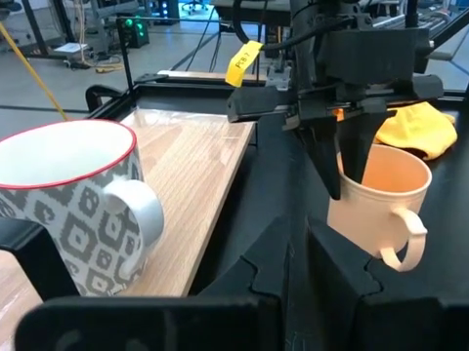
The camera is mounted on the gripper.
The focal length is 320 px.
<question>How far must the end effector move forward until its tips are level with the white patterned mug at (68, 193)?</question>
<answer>Still 0.049 meters.</answer>
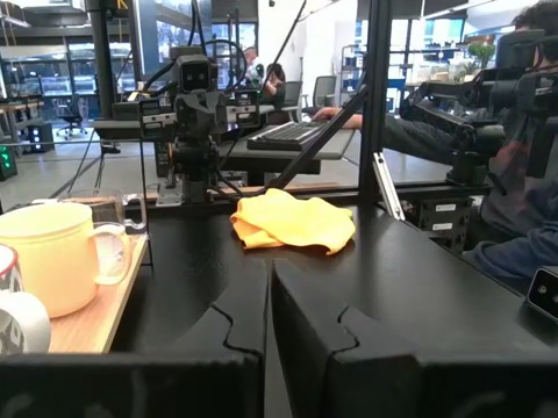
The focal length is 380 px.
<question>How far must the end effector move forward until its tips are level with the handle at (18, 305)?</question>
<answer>Still 0.072 meters.</answer>
